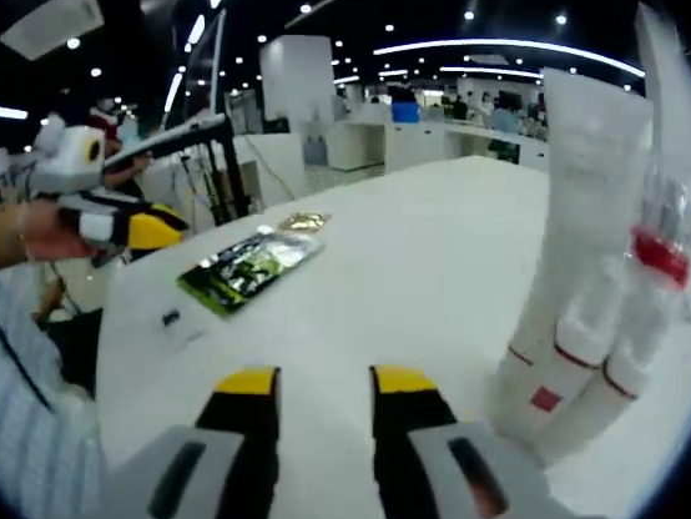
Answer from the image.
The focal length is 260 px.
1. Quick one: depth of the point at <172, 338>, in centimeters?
19.5 centimeters from the camera.
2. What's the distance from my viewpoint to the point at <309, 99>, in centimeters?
I'd estimate 360.1 centimeters.
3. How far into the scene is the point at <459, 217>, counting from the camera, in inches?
Approximately 16.1 inches.
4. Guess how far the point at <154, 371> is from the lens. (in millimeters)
Roughly 162 millimeters from the viewpoint.
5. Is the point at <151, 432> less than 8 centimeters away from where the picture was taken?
no
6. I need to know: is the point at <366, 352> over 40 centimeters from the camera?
no
